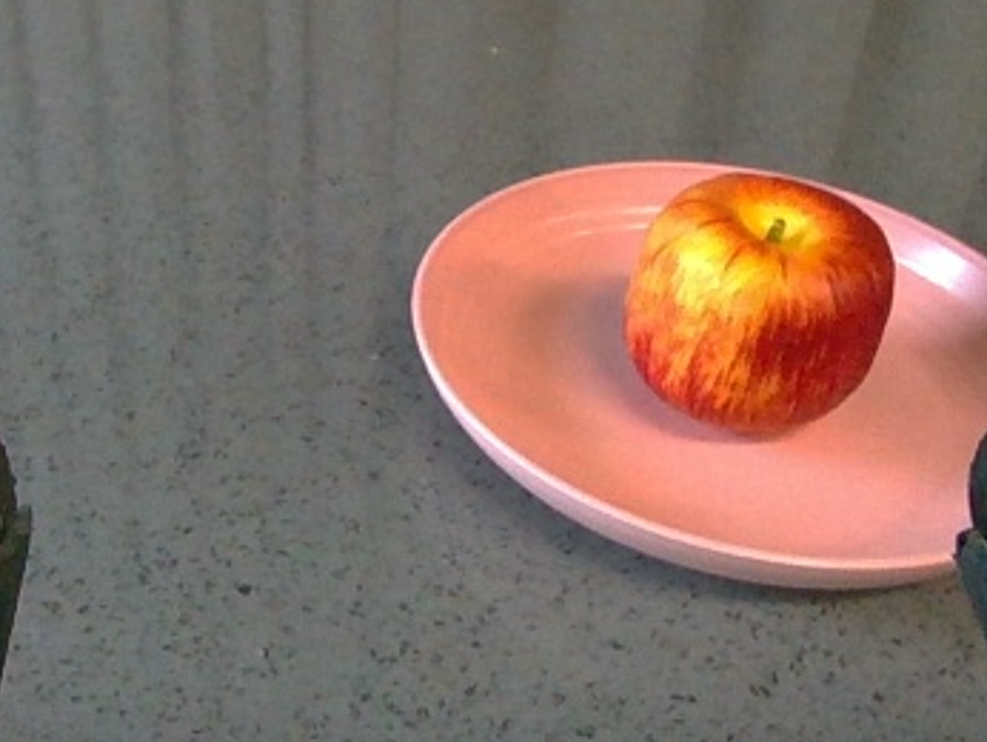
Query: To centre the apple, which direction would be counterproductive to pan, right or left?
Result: left
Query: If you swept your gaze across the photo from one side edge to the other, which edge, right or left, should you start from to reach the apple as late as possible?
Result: left
